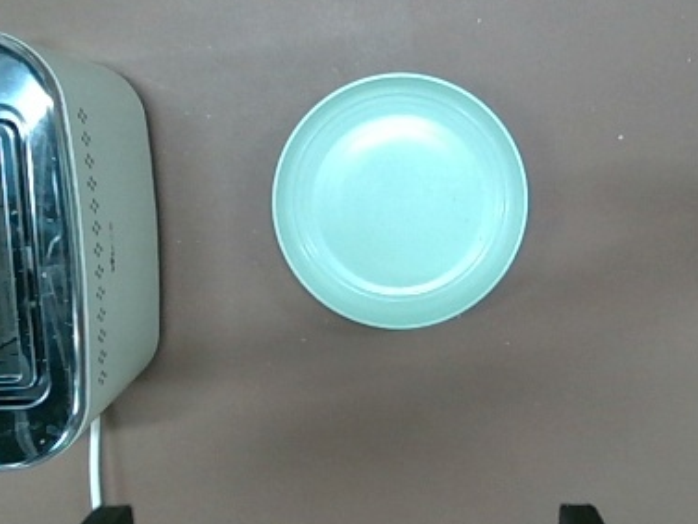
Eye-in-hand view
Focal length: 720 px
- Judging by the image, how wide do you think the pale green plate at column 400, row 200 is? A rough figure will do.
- 20 cm.
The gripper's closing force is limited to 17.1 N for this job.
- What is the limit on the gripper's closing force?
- 17.1 N
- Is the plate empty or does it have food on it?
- Empty
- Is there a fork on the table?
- No
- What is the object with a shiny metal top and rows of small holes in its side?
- A toaster
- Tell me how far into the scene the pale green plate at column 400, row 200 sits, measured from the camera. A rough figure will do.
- 58 cm.
